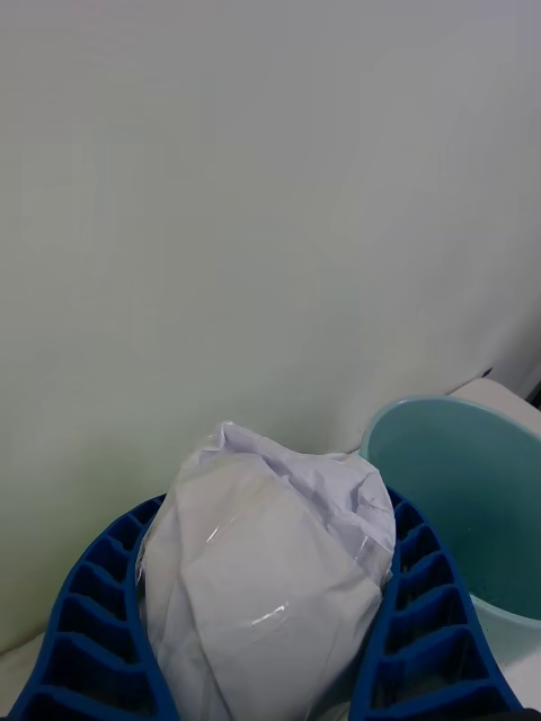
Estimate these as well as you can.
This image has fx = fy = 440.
The z-distance from the camera to the trash near (272, 563) is 8.7 cm.
Pixel (87, 265) has a depth from the camera of 21.0 cm.
Pixel (161, 385) lies at roughly 28.9 cm from the camera.
Looking through the camera, pixel (241, 184) is about 23.8 cm away.
The image puts pixel (266, 626) at a depth of 8.1 cm.
